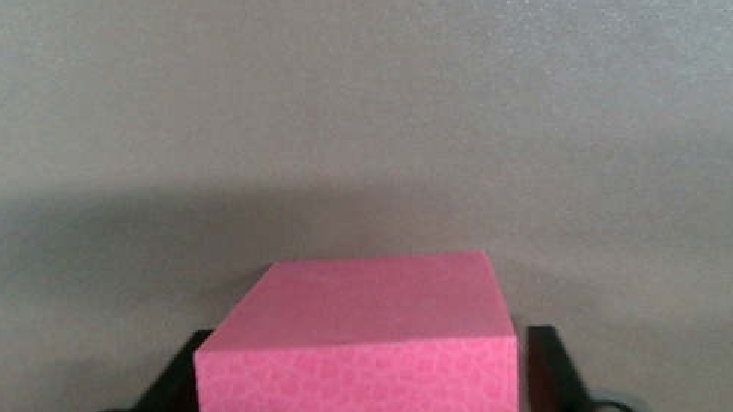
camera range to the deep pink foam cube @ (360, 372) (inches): 4.2
